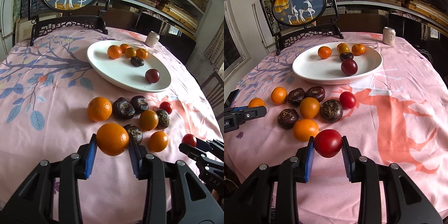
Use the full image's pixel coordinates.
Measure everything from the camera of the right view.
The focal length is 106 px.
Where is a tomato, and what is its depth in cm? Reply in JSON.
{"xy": [328, 143], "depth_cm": 10.3}
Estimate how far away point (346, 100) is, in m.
0.177
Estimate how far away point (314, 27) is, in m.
0.457
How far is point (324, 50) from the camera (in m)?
0.288
